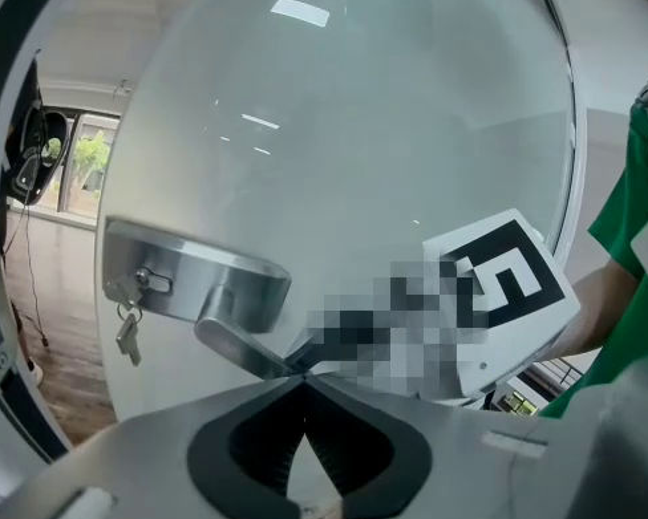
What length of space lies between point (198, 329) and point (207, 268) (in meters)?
0.05

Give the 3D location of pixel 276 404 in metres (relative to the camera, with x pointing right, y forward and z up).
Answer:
(-0.021, 0.076, -0.066)

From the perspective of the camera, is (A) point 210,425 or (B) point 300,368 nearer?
(A) point 210,425

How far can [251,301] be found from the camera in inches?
6.46

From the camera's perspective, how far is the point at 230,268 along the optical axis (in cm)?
15.0

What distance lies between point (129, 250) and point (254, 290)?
0.355 feet

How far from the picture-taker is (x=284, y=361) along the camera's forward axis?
5.71 inches

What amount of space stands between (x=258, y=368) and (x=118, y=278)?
13.4 centimetres

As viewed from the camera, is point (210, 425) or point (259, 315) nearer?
point (210, 425)

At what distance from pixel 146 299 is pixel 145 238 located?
5.1 cm

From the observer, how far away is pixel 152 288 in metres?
0.13

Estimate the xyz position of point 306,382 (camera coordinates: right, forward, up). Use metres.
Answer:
(-0.008, 0.090, -0.063)

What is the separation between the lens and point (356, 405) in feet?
0.22

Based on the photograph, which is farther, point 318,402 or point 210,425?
point 318,402

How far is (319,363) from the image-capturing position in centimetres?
14.5

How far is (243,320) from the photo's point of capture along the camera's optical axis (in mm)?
166

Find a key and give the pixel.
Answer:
(129, 329)

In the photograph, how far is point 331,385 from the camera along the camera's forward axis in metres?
0.09
